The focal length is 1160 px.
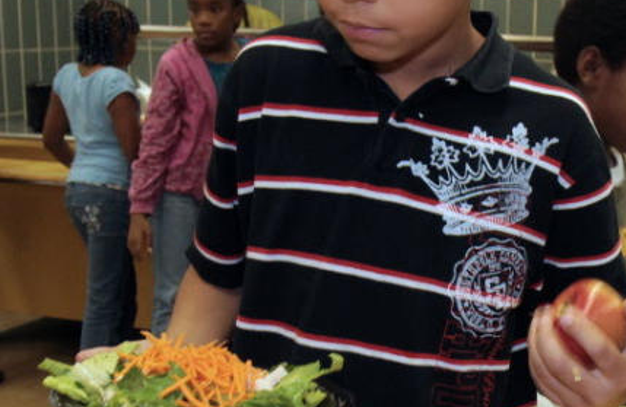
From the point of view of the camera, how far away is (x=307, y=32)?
157 cm

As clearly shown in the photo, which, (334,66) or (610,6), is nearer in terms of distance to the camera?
(334,66)

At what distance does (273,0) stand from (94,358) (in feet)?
23.4

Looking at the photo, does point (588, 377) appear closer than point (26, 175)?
Yes

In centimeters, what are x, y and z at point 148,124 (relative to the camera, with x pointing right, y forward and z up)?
(-66, 475, 31)

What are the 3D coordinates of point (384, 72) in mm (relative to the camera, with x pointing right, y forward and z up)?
(94, 1522, 170)

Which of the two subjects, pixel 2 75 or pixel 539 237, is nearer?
pixel 539 237

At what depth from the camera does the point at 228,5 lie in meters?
4.71

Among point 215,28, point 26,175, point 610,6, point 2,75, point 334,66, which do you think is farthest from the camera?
point 2,75

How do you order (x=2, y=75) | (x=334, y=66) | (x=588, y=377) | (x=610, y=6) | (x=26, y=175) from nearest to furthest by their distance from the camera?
(x=588, y=377), (x=334, y=66), (x=610, y=6), (x=26, y=175), (x=2, y=75)

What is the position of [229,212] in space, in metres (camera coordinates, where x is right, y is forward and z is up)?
(-0.11, 1.61, -0.01)

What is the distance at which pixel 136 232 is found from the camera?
5.00 metres

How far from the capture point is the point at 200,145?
15.6 ft

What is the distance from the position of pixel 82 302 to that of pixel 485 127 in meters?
4.68

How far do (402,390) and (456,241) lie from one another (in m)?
0.20

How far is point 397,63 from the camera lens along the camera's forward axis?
4.95ft

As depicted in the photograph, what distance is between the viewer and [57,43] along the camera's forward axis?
8.22 m

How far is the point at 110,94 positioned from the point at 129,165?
1.05 ft

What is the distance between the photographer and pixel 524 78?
4.95 feet

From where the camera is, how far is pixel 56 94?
17.5 ft

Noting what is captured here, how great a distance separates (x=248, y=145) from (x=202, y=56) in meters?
3.26

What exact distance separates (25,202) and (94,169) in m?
0.95

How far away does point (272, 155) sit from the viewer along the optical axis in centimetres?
153
